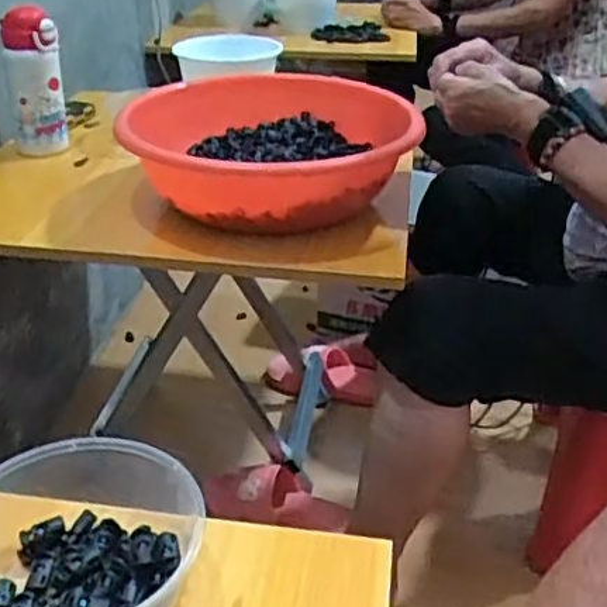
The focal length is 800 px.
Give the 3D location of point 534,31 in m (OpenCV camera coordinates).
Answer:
(0.524, -0.618, 1.797)

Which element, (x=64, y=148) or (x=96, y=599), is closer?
(x=96, y=599)

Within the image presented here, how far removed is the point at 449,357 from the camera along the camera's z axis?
94.1 cm

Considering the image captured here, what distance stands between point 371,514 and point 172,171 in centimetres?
52.0

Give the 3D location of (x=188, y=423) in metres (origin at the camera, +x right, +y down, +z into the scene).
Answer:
(-0.206, 0.212, 1.420)

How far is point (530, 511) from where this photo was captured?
1245mm

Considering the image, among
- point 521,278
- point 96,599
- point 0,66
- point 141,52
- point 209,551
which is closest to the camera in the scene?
point 96,599

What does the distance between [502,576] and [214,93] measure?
0.799 meters

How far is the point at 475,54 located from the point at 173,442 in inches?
32.77

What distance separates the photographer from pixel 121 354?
170.2 centimetres

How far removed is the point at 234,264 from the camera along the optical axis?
83.4 cm

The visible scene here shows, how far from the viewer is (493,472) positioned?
1307 mm

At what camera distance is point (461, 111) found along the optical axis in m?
0.895

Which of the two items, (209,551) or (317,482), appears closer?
(209,551)

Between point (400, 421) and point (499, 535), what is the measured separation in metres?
0.410

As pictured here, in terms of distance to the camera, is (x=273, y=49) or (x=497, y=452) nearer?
(x=273, y=49)

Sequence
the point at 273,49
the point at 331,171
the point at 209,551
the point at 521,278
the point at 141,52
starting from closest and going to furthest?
the point at 209,551 < the point at 331,171 < the point at 273,49 < the point at 521,278 < the point at 141,52

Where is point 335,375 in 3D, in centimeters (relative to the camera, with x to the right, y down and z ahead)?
(6.0, 13.3, 150.3)

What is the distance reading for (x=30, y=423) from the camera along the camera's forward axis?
137.1 cm

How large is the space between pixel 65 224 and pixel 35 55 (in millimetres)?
252

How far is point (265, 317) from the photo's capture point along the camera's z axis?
1349 mm

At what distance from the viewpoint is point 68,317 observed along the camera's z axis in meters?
1.488

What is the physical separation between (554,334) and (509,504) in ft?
1.419
